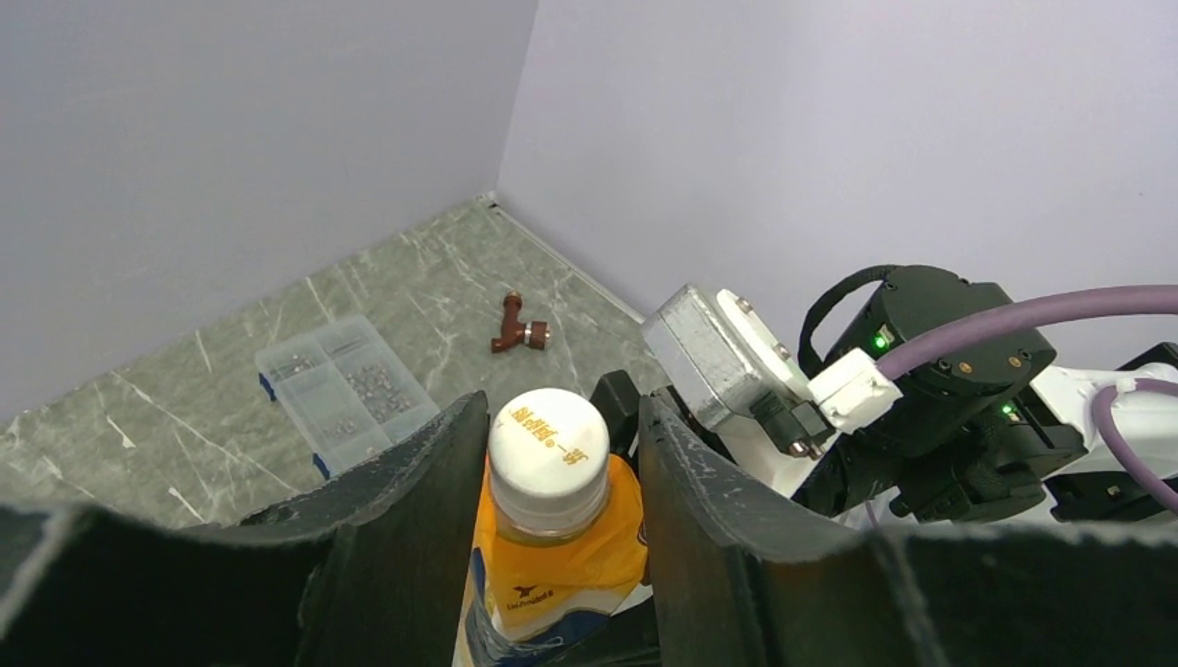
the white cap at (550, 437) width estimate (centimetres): 2.8
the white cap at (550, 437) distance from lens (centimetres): 14.7
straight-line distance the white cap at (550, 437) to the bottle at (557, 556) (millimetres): 37
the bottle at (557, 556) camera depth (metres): 0.161
